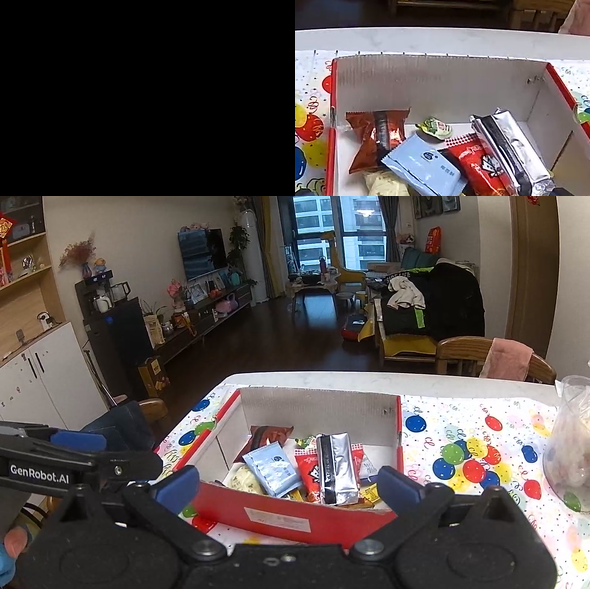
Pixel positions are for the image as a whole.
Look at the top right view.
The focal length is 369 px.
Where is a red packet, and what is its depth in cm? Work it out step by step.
Location: (483, 175)
Edges: (467, 178), (496, 162)
Span in pixels = √((496 − 467)² + (178 − 162)²) = 33 px
Physical span ≈ 3.7 cm
Depth = focal length × physical span ÷ span in pixels = 369 × 3.7 ÷ 33 = 41.4 cm
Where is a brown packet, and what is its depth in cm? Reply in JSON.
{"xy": [378, 136], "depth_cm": 40.3}
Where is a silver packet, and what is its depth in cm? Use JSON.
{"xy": [510, 156], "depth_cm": 38.4}
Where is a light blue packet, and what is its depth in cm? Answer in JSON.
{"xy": [427, 170], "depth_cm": 38.1}
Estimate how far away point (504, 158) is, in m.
0.382
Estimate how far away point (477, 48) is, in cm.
67.9
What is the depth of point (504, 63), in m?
0.464
